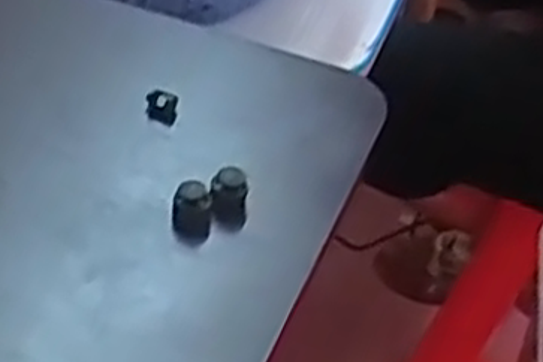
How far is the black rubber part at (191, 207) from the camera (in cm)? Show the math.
Edges: (192, 180), (192, 242)
Physical span: about 2.8 cm
Span in pixels = 242 - 180 = 62 px
Focal length: about 1040 px
Distance = focal length * physical span / span in pixels = 1040 * 2.8 / 62 = 47.0 cm
